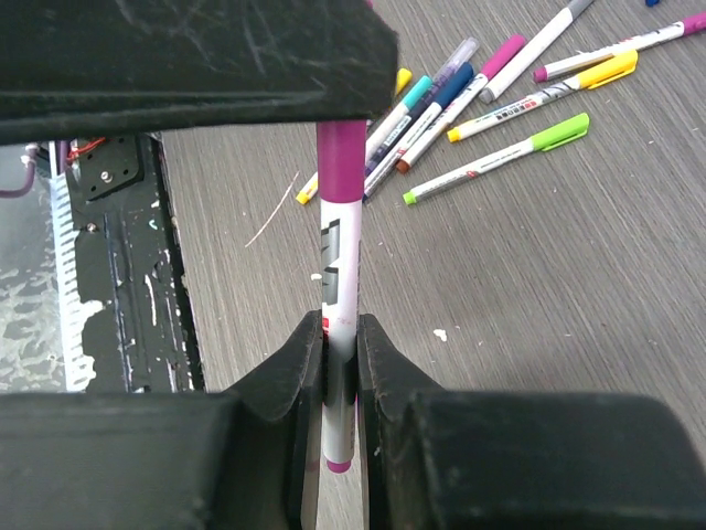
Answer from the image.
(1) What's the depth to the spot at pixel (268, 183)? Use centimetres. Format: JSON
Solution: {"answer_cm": 38.3}
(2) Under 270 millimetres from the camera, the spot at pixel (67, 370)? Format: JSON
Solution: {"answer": false}
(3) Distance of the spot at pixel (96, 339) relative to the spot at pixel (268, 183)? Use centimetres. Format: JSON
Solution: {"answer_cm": 21.2}
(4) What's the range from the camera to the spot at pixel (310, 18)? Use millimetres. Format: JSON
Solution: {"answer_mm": 63}
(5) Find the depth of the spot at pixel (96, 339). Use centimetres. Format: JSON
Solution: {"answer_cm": 39.2}
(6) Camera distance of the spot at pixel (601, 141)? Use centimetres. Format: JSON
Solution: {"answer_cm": 30.8}
